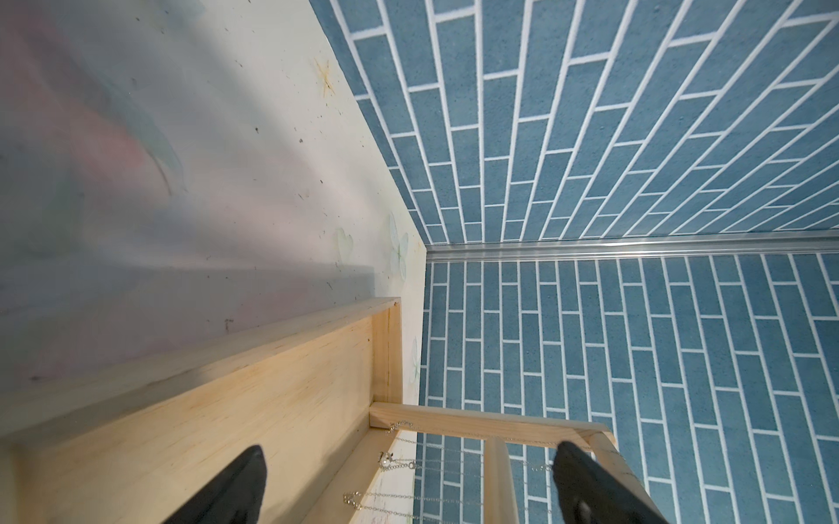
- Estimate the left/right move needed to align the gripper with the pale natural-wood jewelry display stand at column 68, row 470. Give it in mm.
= left 105
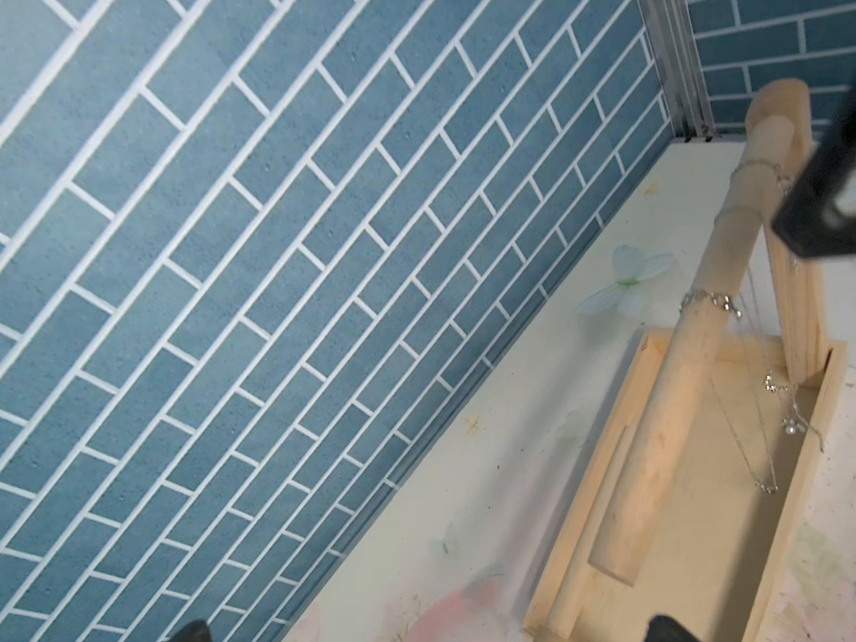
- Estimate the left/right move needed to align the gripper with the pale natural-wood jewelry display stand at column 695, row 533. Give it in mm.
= right 222
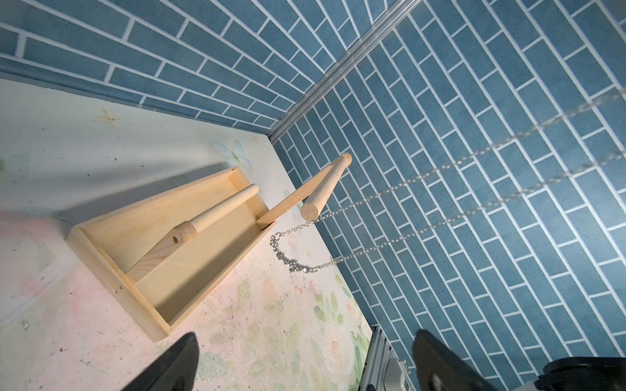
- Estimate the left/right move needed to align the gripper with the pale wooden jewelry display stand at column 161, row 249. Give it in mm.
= left 136
